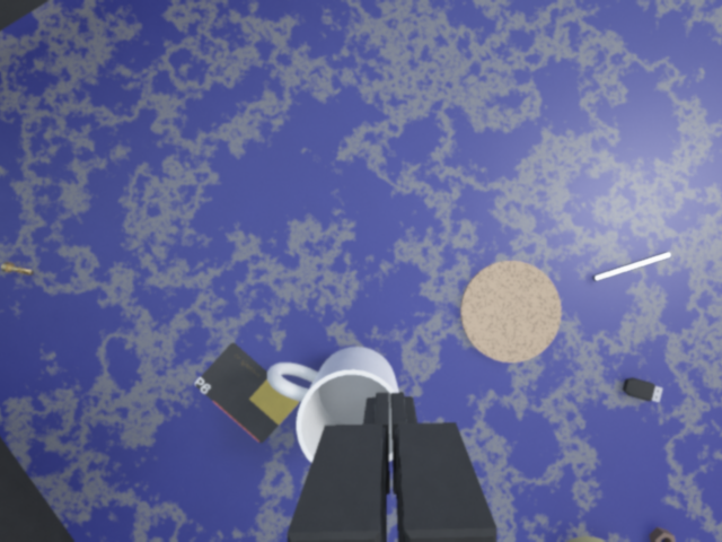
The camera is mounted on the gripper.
Q: What distance is the card at [245, 393] from the camera at? I need it in cm. No need to be exact. Just the number.
A: 41
Q: depth from camera for the mug at [335, 393]
I need it in cm. No need to be exact. Just the number.
A: 40
Q: Tell me the distance from the camera to the coaster at [510, 311]. I need it in cm. No need to be exact. Just the number.
A: 40
Q: Depth estimate for the plug at [642, 390], please. I need it in cm. No need to be exact. Just the number.
A: 39
